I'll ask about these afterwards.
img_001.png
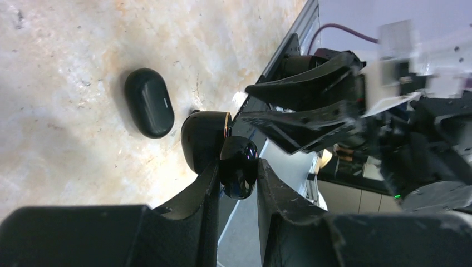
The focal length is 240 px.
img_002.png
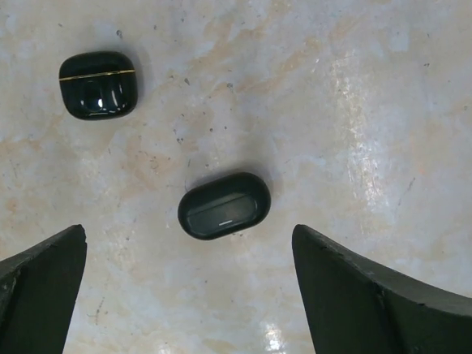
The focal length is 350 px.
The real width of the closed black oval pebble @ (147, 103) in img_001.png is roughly 1.4 inches.
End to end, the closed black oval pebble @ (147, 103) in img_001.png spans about 2.5 inches.
